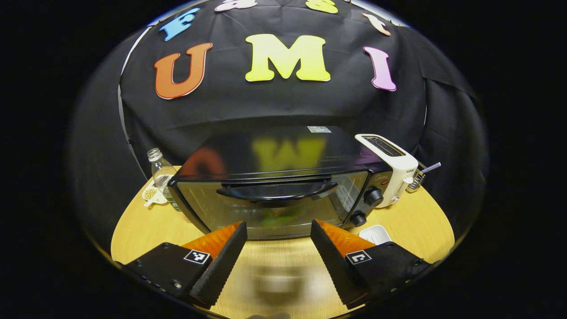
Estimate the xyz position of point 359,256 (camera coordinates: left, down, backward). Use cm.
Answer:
(-5.0, 7.1, -6.2)

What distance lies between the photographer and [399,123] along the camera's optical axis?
0.563 m

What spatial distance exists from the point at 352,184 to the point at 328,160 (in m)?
0.048

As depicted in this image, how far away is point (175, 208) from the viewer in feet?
0.735

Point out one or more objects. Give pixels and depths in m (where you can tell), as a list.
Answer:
- white toaster (393, 166)
- small dish (151, 195)
- small white tray (375, 233): 0.211 m
- wire basket (415, 180)
- clear bottle (161, 171)
- electric oven (279, 195): 0.137 m

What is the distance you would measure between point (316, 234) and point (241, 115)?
51.0 cm

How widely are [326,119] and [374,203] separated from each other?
455 mm

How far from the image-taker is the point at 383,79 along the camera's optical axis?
45.2 centimetres

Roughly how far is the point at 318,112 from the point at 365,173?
17.25 inches

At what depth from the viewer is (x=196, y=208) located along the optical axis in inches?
6.51

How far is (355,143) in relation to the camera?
0.765 feet

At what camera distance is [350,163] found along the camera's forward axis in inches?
6.82

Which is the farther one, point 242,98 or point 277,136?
point 242,98

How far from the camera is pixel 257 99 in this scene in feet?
1.596

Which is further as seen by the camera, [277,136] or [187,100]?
[187,100]

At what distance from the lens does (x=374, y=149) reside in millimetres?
282

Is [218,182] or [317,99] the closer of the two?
[218,182]

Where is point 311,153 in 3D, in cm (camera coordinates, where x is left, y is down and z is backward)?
(-3.9, -1.0, -19.7)
